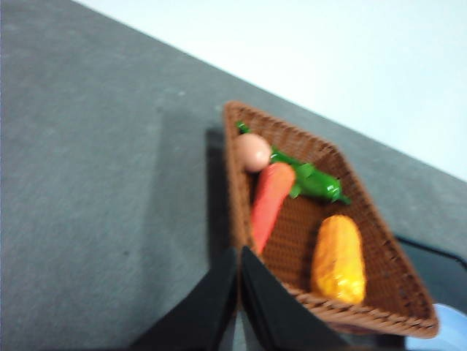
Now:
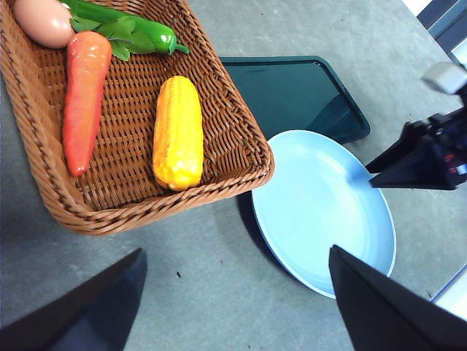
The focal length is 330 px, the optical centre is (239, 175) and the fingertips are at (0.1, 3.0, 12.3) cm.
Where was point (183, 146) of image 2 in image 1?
[350, 266]
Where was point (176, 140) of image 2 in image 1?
[344, 258]
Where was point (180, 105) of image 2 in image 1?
[345, 235]
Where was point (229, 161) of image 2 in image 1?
[384, 304]
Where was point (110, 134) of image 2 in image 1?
[274, 244]
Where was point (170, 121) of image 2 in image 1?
[336, 243]
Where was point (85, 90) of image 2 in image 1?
[271, 199]
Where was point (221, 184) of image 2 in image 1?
[386, 315]
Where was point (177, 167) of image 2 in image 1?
[342, 282]
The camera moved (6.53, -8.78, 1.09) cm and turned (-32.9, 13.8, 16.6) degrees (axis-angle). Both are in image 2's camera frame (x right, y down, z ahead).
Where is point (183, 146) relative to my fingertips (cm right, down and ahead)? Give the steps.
Match in image 1: (350, 266)
Lens distortion: small
Corrected for the turn = (350, 266) rotated by (32.9, -13.8, -16.6) degrees = (261, 49)
Shift in y = 49 - 146 = -97 px
Pixels from centre = 49 - 175 = -126 px
Depth = (focal length · move down - pixels from centre · move ahead) / shift = (330 · (-8.78) - (-126) · 1.09) / (-97) = (-2897.4 - (-137.34)) / (-97) = -2760.06 / (-97) = 28.5 cm
Right of the camera = (x - centre x) · depth / focal length = (183 - 239) · 28.5 / 330 = -4.8 cm
Down from the camera = (y - centre y) · depth / focal length = (146 - 175) · 28.5 / 330 = -2.5 cm
From the fingertips = (right, down, depth) - fingertips = (-4.8, -2.5, 28.5) - (0.1, 3.0, 12.3) = (-4.9, -5.5, 16.2) cm
Is that point where the fingertips would close? no
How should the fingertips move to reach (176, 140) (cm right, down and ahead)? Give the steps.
Match in image 1: (344, 258)
Lens distortion: small
Corrected for the turn = (344, 258) rotated by (32.9, -13.8, -16.6) degrees = (254, 43)
Shift in y = 43 - 140 = -97 px
Pixels from centre = 43 - 175 = -132 px
Depth = (focal length · move down - pixels from centre · move ahead) / shift = (330 · (-8.78) - (-132) · 1.09) / (-97) = (-2897.4 - (-143.88)) / (-97) = -2753.52 / (-97) = 28.4 cm
Right of the camera = (x - centre x) · depth / focal length = (176 - 239) · 28.4 / 330 = -5.4 cm
Down from the camera = (y - centre y) · depth / focal length = (140 - 175) · 28.4 / 330 = -3.0 cm
From the fingertips = (right, down, depth) - fingertips = (-5.4, -3.0, 28.4) - (0.1, 3.0, 12.3) = (-5.5, -6.0, 16.1) cm
Is that point where the fingertips would close? no
